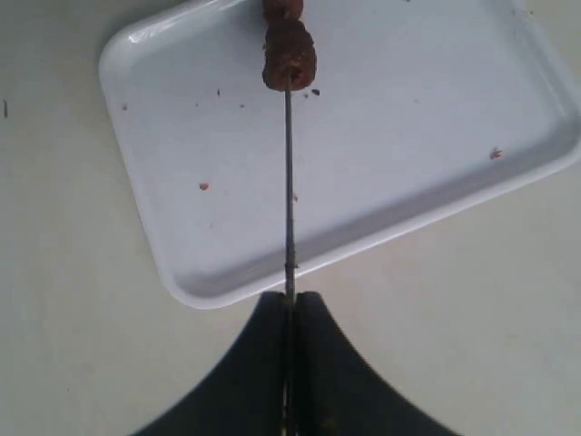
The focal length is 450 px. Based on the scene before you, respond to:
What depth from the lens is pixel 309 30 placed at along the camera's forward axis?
292 millimetres

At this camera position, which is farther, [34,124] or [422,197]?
[34,124]

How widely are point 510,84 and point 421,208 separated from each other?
93 millimetres

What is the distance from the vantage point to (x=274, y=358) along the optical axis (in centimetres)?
8.4

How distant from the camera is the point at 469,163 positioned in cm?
25.8

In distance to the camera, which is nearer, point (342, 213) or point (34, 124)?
point (342, 213)

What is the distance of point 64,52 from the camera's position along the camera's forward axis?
1.017 ft

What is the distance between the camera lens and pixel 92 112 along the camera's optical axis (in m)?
0.295

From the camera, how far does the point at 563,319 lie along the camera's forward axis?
0.233 meters

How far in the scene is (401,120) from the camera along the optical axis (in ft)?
0.883

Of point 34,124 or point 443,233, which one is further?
point 34,124

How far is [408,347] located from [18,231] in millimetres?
241

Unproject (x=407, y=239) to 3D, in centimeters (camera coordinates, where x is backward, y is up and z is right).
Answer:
(-25.2, -2.2, 6.6)

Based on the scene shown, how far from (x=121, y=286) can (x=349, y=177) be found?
14.8 cm

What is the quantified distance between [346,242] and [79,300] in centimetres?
15.9

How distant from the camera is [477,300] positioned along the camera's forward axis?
24.0 centimetres

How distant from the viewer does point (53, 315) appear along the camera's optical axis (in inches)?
10.34

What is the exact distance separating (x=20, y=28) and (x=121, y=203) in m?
0.157

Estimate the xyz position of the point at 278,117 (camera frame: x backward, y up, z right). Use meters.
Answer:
(-0.278, 0.052, -0.007)

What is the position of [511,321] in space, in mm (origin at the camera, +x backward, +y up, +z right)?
(-235, -63, 116)

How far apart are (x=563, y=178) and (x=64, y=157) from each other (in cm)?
29.9
